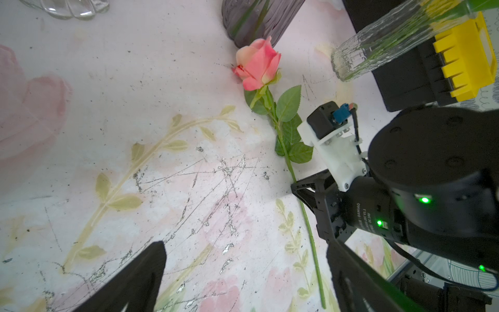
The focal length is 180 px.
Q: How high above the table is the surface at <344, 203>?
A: 0.104 meters.
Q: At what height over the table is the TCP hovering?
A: 0.143 meters.
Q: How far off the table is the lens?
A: 0.233 meters.
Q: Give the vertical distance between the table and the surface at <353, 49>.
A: 0.050 meters.
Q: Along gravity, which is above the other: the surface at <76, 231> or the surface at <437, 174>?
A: The surface at <437, 174>.
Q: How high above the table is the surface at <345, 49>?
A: 0.034 meters.
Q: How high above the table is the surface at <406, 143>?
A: 0.182 meters.
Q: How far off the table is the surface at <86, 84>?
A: 0.000 meters.
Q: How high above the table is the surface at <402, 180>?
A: 0.182 meters.
